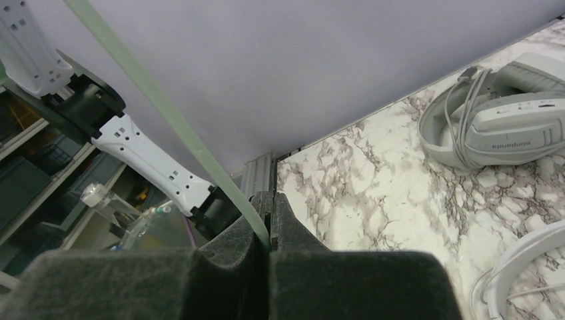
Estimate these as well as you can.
how far is the ear cup seen at (520, 77) off the gripper centerline, left or right? Round it. right by 0.31 metres
Estimate how far from the lens the ear cup seen at (520, 77) is. Round it. ~0.37 metres
